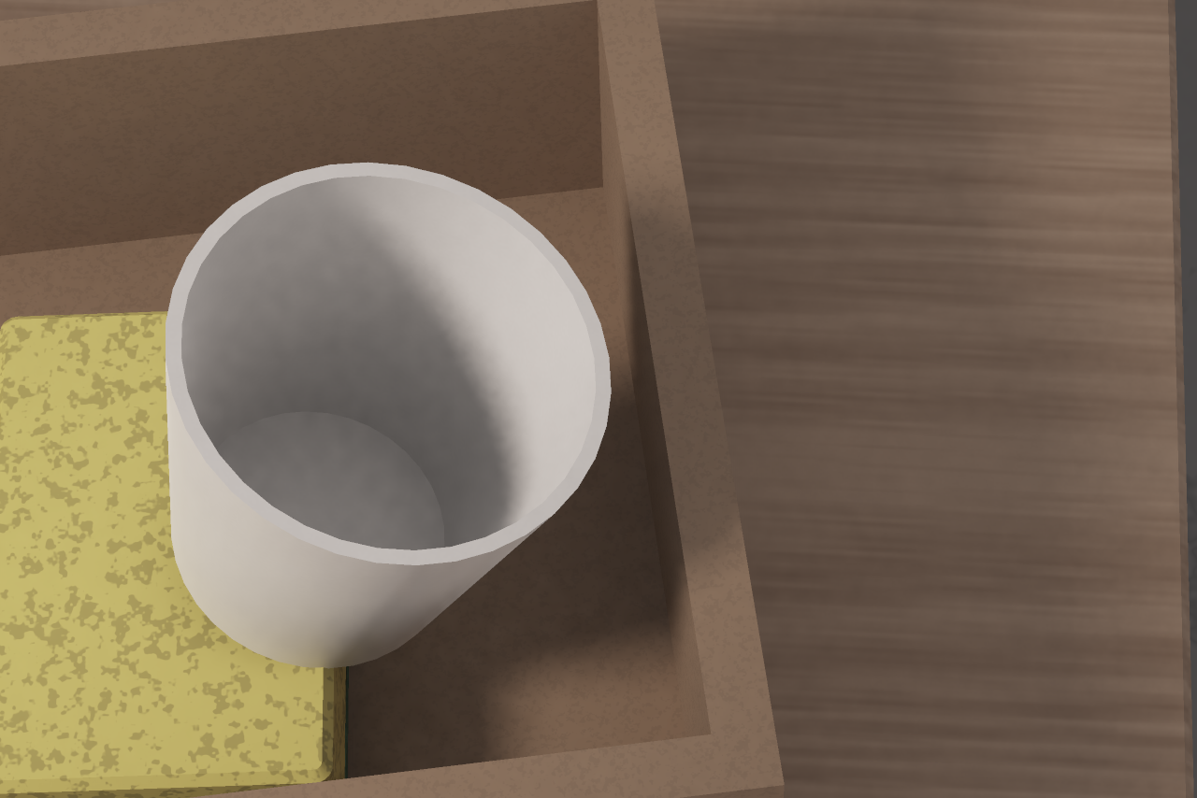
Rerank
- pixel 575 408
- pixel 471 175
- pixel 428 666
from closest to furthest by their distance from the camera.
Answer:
pixel 575 408 → pixel 428 666 → pixel 471 175

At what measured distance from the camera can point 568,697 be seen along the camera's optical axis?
722 mm

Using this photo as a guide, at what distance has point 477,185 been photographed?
782mm

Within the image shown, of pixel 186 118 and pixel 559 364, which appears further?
pixel 186 118

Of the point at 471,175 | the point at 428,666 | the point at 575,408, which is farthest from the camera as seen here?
the point at 471,175

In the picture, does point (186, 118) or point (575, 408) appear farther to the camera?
point (186, 118)

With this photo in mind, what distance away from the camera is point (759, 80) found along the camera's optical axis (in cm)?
80.8

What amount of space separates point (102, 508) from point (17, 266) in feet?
0.32

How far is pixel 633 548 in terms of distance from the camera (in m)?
0.74

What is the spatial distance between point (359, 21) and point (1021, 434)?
0.17m

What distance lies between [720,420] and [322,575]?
3.72 inches

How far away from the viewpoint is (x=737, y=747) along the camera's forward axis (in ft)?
2.09

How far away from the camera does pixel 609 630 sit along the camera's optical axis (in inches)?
28.75

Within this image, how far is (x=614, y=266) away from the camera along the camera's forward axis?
0.78 metres

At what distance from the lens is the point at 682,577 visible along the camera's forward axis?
669 millimetres

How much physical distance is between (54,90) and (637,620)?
171 millimetres

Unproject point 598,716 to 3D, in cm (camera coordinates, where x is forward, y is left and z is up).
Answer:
(72.0, 0.0, -6.8)

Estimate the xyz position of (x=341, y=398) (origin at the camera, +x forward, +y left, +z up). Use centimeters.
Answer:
(70.5, 5.4, 0.0)

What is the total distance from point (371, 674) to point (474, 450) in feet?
0.21

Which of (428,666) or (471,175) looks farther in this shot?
(471,175)

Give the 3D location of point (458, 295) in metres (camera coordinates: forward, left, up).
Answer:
(0.672, 0.028, 0.021)

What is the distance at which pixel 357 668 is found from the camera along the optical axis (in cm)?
72.7

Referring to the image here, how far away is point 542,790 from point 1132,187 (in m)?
0.24
